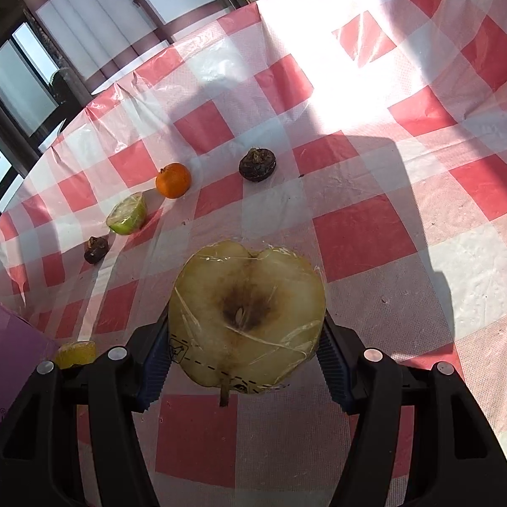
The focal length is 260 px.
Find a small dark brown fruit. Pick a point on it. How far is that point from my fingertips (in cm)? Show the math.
Where the fingertips would meet: pixel (247, 311), depth ≈ 12.9 cm
Small dark brown fruit: pixel (256, 166), depth ≈ 23.5 cm
Forward = object depth − fingertip depth = 23.5 − 12.9 = 10.6 cm
Right of the fingertips ≈ 0.9 cm
Down from the fingertips ≈ -10.5 cm
Distance = √(forward² + right² + down²) = √(10.6² + 0.9² + (-10.5)²) = 14.9 cm
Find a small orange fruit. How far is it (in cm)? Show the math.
Position in the image: (172, 181)
Edge pixels: (160, 193), (186, 167)
Span in the image = √((186 − 160)² + (193 − 167)²) = 37 px
Real span ≈ 4.4 cm
Distance = focal length × real span ÷ span in the image = 260 × 4.4 ÷ 37 = 30.9 cm
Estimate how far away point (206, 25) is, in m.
0.21
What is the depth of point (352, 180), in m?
0.18
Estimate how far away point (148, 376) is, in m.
0.07
